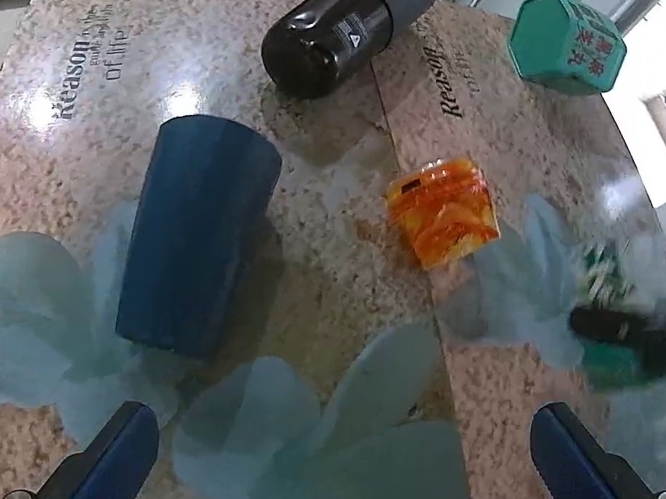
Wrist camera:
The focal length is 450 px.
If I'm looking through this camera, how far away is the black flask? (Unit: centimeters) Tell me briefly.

28.2 cm or so.

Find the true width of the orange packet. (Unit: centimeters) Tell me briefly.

6.2 cm wide.

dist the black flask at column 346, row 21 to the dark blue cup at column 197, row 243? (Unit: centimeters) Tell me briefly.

Roughly 19.7 cm in a straight line.

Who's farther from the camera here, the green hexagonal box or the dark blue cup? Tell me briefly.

The green hexagonal box, it's more distant.

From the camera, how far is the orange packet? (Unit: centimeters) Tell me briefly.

Estimated at 26.0 cm.

